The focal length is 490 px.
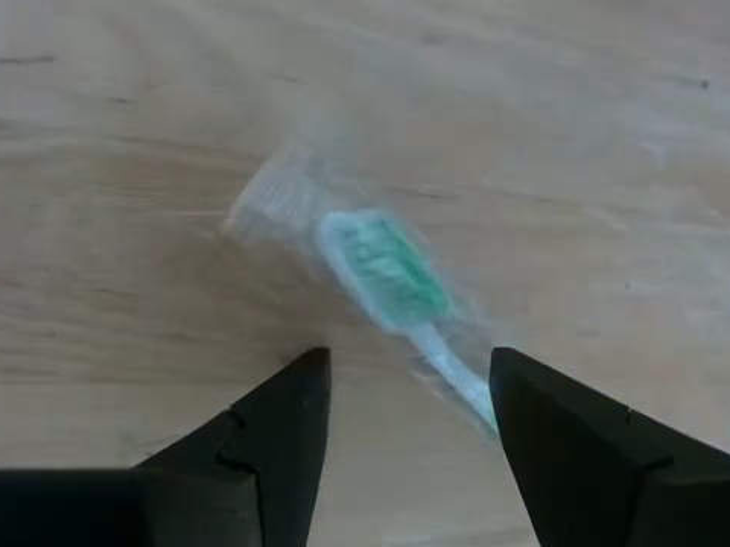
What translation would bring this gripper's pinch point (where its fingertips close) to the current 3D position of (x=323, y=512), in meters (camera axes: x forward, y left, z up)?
(0.010, 0.019, -0.038)

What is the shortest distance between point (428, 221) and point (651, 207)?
0.067m

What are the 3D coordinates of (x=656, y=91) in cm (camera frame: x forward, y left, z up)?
(12.5, -7.4, 4.6)

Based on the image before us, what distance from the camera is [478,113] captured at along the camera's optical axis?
0.110m

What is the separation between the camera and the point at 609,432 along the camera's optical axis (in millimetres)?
68

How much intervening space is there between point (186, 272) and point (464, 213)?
62 millimetres

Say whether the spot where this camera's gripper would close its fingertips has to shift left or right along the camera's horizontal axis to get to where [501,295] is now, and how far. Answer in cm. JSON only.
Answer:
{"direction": "right", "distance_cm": 2.4}

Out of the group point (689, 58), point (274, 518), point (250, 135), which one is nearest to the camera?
point (274, 518)

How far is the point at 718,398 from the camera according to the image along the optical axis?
0.523 ft

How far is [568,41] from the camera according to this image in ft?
0.372

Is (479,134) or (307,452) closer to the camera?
(307,452)

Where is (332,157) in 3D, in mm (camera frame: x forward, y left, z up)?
(101, 7, 24)

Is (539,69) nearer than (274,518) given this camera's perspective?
No

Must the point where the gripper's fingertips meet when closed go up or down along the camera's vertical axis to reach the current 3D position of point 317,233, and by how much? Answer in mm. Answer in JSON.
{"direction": "up", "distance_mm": 29}

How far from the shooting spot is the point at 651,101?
0.409 ft

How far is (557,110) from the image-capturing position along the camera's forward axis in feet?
0.381

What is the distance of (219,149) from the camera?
94mm

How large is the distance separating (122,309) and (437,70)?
0.263 feet

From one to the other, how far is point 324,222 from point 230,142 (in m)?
0.024

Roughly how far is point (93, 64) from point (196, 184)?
2.6cm

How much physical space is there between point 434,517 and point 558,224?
84mm

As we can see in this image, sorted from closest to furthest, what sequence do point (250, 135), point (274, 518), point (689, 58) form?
1. point (274, 518)
2. point (250, 135)
3. point (689, 58)

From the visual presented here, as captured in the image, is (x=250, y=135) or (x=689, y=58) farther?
(x=689, y=58)

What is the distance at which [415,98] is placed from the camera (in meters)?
0.104

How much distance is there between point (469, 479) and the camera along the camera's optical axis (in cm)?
13.2

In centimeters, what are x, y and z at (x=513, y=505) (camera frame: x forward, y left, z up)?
(13.9, -4.2, -6.6)

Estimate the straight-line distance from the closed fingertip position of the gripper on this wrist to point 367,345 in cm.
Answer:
1.0
